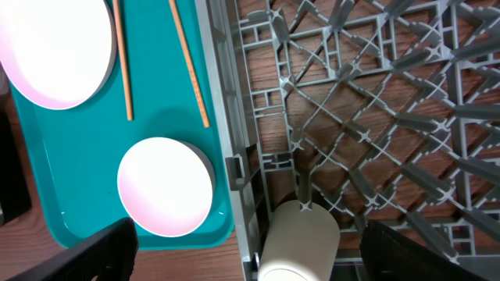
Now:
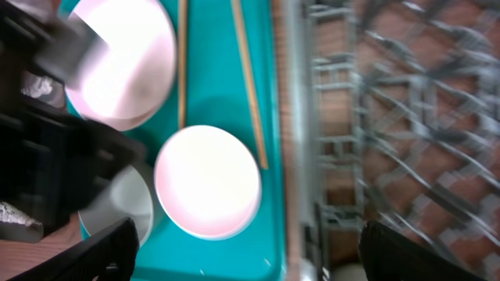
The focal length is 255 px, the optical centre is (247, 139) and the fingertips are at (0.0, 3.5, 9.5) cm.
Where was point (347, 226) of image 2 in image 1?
[283, 169]
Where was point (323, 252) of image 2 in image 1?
[264, 203]
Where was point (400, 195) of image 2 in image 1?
[326, 138]
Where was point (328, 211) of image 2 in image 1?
[265, 158]
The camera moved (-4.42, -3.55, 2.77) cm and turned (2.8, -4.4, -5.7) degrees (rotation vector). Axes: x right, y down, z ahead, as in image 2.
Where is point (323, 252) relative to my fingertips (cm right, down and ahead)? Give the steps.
Same point in image 1: (264, 203)
Lens distortion: small
With the camera's turn undone = (264, 203) rotated by (-2.8, 4.4, 5.7) degrees = (277, 219)
Disparity in x = 277 - 323 = -46 px
Pixels from centre = 277 - 247 = 30 px
Depth = (focal length · move right - pixels from centre · move ahead) / disparity = (255 · (-4.42) - 30 · 2.77) / (-46) = (-1127.1 - 83.1) / (-46) = -1210.2 / (-46) = 26.3 cm
Right of the camera ≈ 7.8 cm
Down from the camera ≈ 11.8 cm
From the fingertips = (right, down, depth) - fingertips = (7.8, 11.8, 26.3) - (0.0, 3.5, 9.5) = (7.8, 8.3, 16.8) cm
Is that point where the fingertips would close? no
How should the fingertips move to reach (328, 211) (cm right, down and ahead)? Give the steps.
Same point in image 1: (265, 158)
Lens distortion: small
With the camera's turn undone = (265, 158) rotated by (-2.8, 4.4, 5.7) degrees = (282, 173)
Disparity in x = 282 - 328 = -46 px
Pixels from centre = 282 - 247 = 35 px
Depth = (focal length · move right - pixels from centre · move ahead) / disparity = (255 · (-4.42) - 35 · 2.77) / (-46) = (-1127.1 - 96.95) / (-46) = -1224.05 / (-46) = 26.6 cm
Right of the camera = (x - centre x) · depth / focal length = (328 - 247) · 26.6 / 255 = 8.4 cm
Down from the camera = (y - centre y) · depth / focal length = (211 - 139) · 26.6 / 255 = 7.5 cm
From the fingertips = (right, down, depth) - fingertips = (8.4, 7.5, 26.6) - (0.0, 3.5, 9.5) = (8.4, 4.0, 17.1) cm
Is that point where the fingertips would close? no
